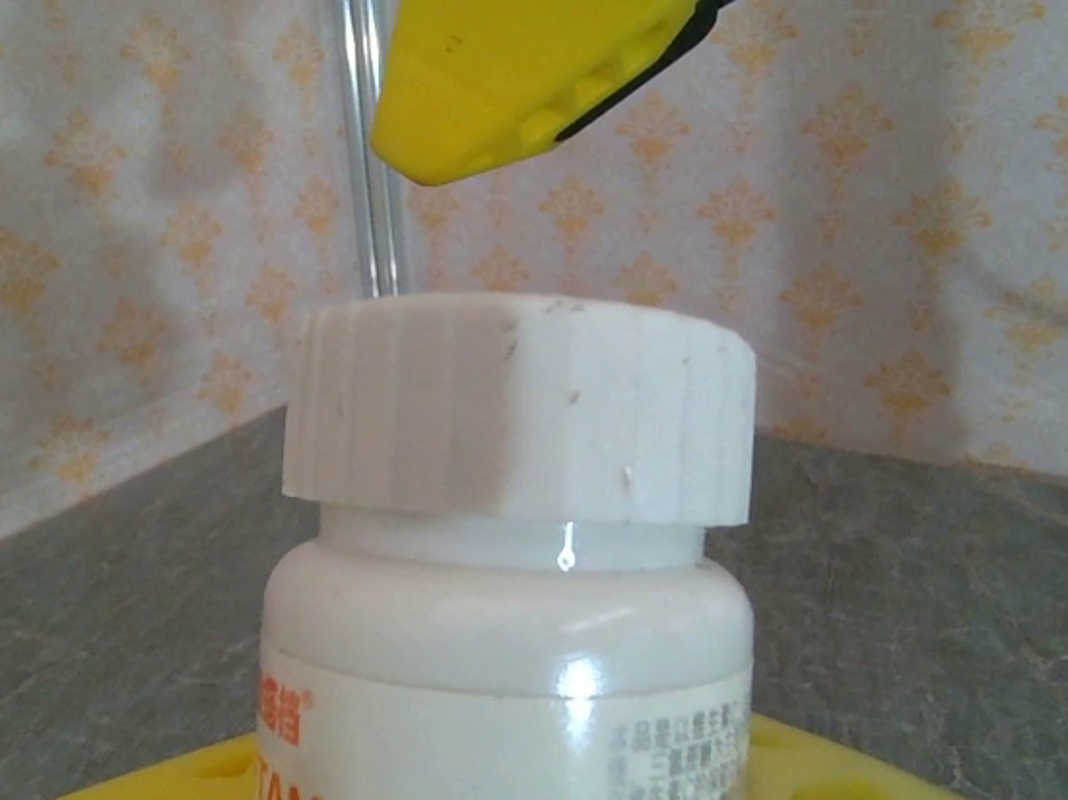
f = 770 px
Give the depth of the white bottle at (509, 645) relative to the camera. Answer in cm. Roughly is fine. That's 5 centimetres.
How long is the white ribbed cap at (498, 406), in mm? Best guess, 38 millimetres.
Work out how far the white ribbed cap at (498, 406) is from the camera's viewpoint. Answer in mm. Estimated at 51 millimetres.
